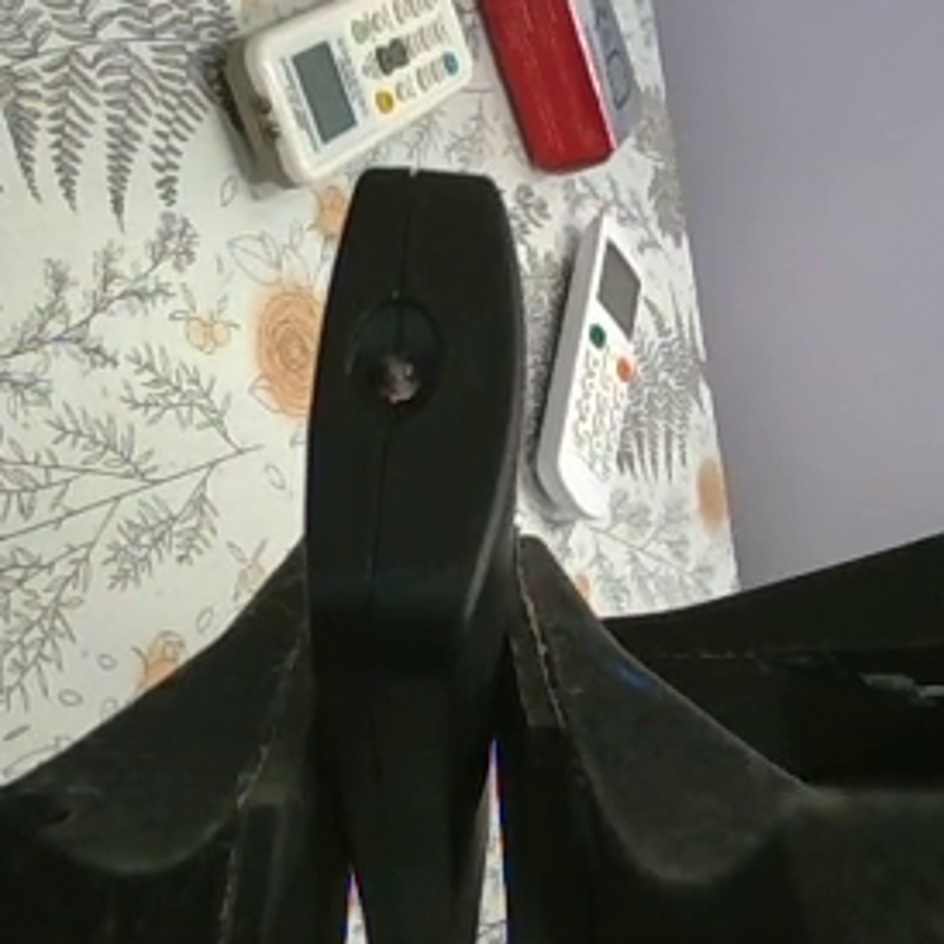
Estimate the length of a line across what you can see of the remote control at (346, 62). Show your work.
Actual size ~ 4.6 cm
Opposite edges: (323, 8), (378, 138)
Apparent size = sqrt((378 - 323)**2 + (138 - 8)**2) = 141 px
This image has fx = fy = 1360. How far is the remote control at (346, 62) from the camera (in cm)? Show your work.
Depth = focal length * actual size / apparent size = 1360 * 4.6 / 141 = 44.4 cm
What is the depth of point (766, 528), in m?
0.81
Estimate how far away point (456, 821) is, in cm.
10.4
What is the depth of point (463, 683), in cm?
9.0
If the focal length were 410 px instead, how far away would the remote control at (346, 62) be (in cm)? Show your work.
Depth = focal length * actual size / apparent size = 410 * 4.6 / 141 = 13.4 cm
